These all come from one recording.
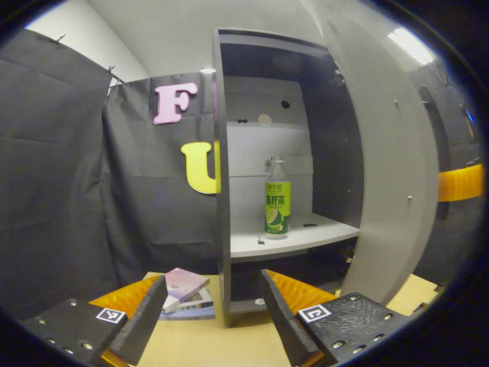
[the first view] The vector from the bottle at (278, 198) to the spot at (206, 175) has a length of 59 centimeters.
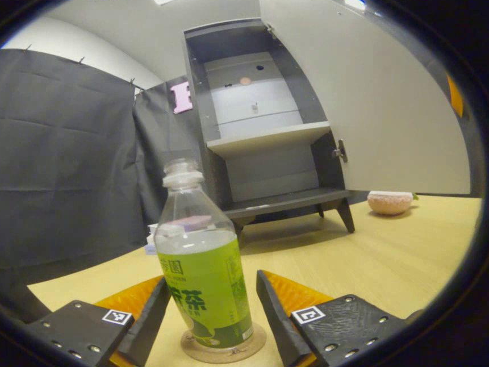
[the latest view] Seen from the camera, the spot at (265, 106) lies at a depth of 72 centimeters.
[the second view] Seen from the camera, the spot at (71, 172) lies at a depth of 61 centimeters.
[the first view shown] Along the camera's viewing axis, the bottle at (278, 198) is 41 centimeters out.
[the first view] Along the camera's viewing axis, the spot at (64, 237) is 47 centimeters out.
